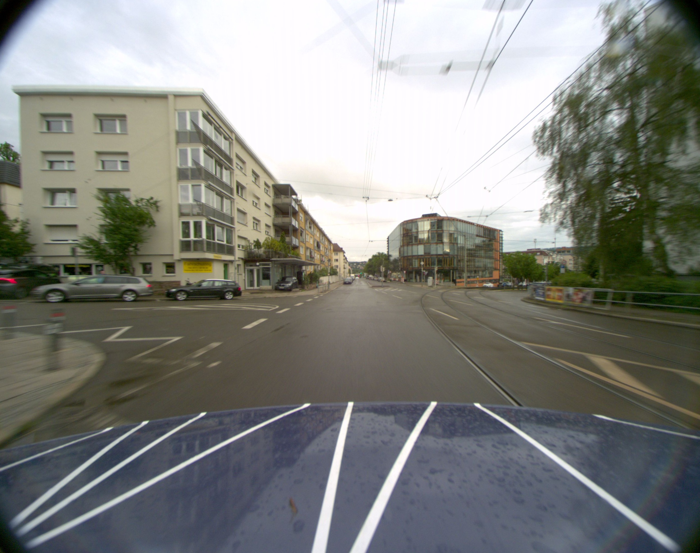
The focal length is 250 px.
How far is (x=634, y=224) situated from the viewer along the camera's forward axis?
14.1 metres

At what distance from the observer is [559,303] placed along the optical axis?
13638 mm

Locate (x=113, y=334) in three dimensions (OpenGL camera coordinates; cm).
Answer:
(-668, -156, -690)

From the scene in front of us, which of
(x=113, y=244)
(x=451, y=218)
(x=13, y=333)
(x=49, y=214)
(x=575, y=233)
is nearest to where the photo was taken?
(x=13, y=333)

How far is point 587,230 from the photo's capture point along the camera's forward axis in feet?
47.0

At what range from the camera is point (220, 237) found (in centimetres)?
2224

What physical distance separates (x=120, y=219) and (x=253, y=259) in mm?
10983

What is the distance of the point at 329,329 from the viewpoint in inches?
300

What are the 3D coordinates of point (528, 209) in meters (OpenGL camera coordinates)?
(10.52, 4.16, -14.61)

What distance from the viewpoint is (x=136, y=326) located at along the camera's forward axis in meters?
8.04

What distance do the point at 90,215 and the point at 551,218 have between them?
33406 millimetres

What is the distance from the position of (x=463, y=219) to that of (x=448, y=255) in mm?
12241

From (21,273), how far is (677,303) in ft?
102

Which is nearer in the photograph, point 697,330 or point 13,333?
point 13,333

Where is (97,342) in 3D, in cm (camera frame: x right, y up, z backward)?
(-645, -160, -625)

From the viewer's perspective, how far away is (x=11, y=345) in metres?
5.56

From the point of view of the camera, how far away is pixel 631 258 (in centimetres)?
1434

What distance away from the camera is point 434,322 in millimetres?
8185

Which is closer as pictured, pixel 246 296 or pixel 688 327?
pixel 688 327

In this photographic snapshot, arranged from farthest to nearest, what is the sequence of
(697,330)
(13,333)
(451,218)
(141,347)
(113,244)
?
(451,218) > (113,244) > (697,330) > (13,333) > (141,347)

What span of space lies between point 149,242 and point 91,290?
7.34 m

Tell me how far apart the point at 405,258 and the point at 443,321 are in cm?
6226
